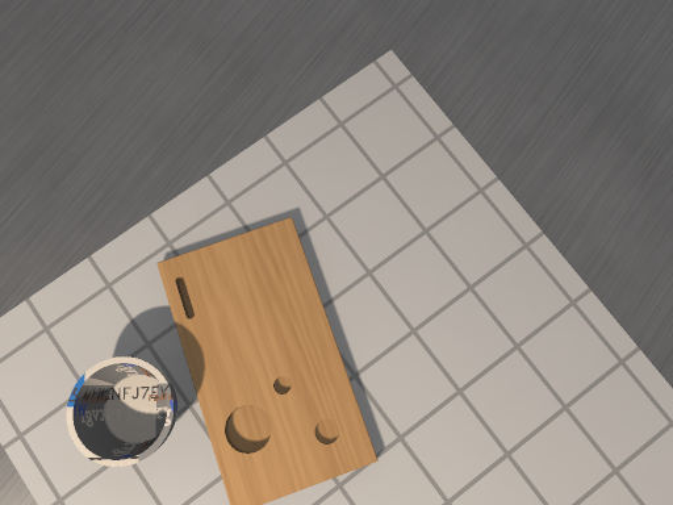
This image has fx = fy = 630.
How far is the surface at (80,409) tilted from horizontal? 83°
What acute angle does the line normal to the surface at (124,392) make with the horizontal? 90°
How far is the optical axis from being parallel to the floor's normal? 12°
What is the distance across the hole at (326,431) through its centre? 13 mm
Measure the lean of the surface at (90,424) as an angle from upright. 11°
